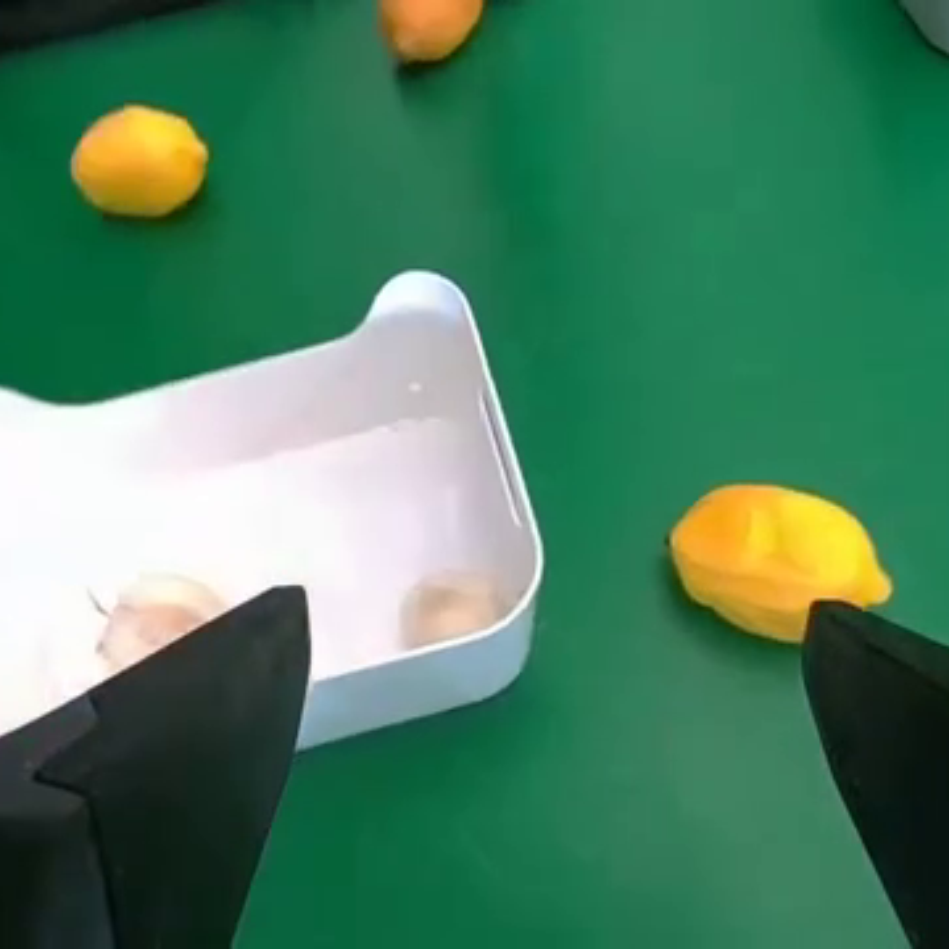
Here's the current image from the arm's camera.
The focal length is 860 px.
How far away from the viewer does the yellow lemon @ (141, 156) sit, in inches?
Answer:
17 inches.
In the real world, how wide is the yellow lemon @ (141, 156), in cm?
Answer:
6 centimeters.
